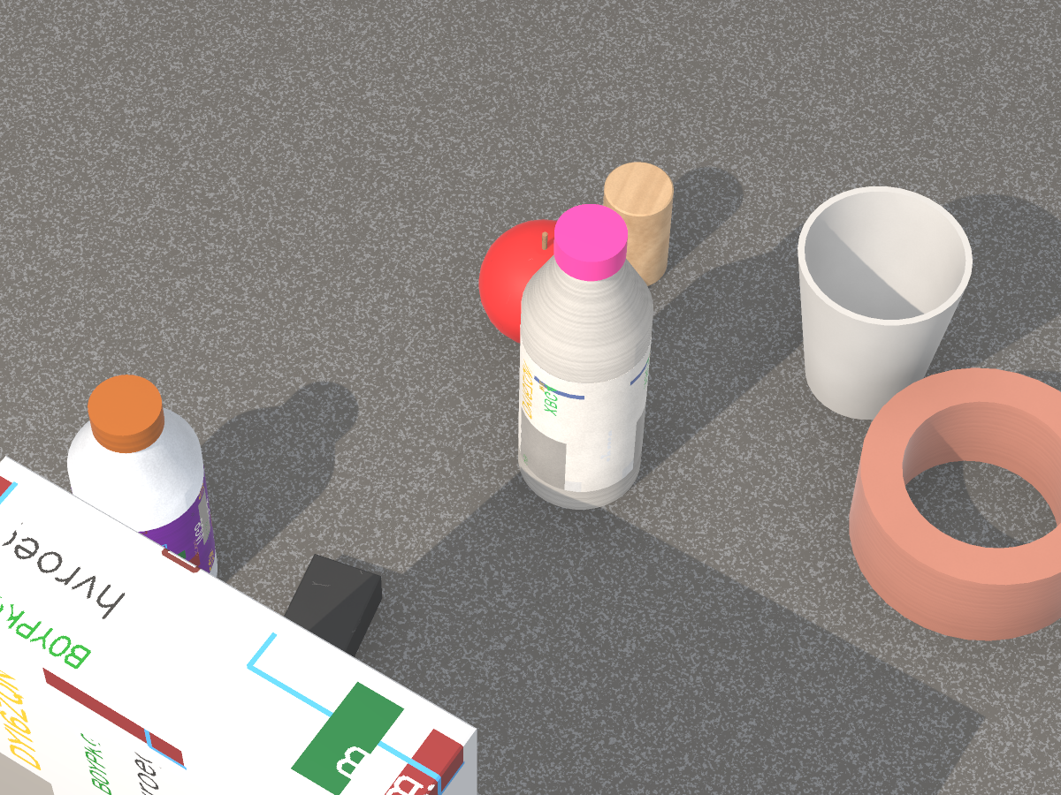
Depth reading at the bottle seen at (144, 468), in centimetres? Answer in a sentence.
The bottle seen at (144, 468) lies at roughly 119 cm from the camera.
Give the depth of pixel (684, 256) relative to the camera. (Unit: centimetres) Answer in a sentence.
Relative to the camera, pixel (684, 256) sits at a depth of 139 cm.
depth of pixel (291, 677)
(Unit: centimetres) Answer in a sentence.
From where the picture was taken, pixel (291, 677) is about 93 cm away.
Quick one: depth of pixel (32, 783), in centimetres? Answer in a sentence.
Pixel (32, 783) has a depth from the camera of 102 cm.
